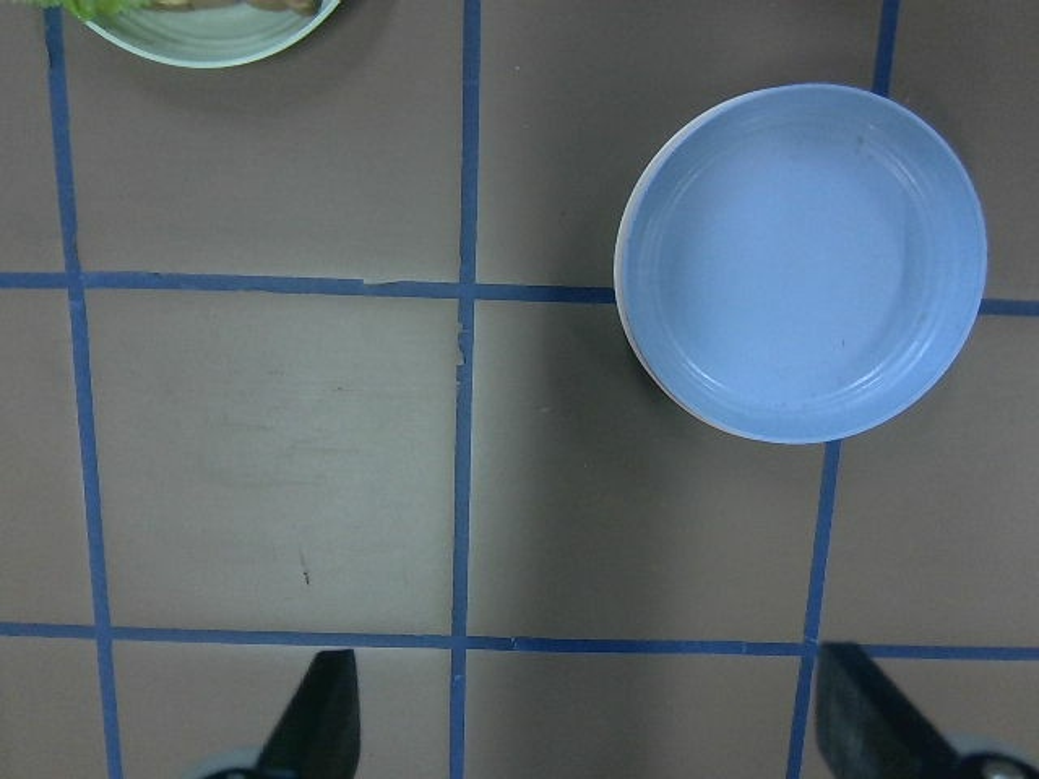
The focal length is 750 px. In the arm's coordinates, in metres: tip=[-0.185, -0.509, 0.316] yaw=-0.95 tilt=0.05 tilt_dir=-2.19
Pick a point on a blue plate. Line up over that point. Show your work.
Blue plate: at (799, 268)
Going straight down, the gripper lands at: (538, 401)
Gap right in the image ≈ 0.161 m
Gap up in the image ≈ 0.080 m
Image right, in the arm's axes = (cos(yaw), sin(yaw)) = (cos(-0.95), sin(-0.95)) = (0.582, -0.813)
Image up, in the arm's axes = (-sin(yaw), cos(yaw)) = (0.813, 0.582)
Move = gap right × image right + gap up × image up = 0.161 × (0.582, -0.813) + 0.080 × (0.813, 0.582) = (0.159, -0.084) m
Goal = tip + move = (-0.185, -0.509) + (0.159, -0.084) = (-0.026, -0.593) m
Distance to move = √(0.159² + (-0.084)²) = 0.180 m
Lined up already (within 0.02 m)? 0.180 ≥ 0.02, so no
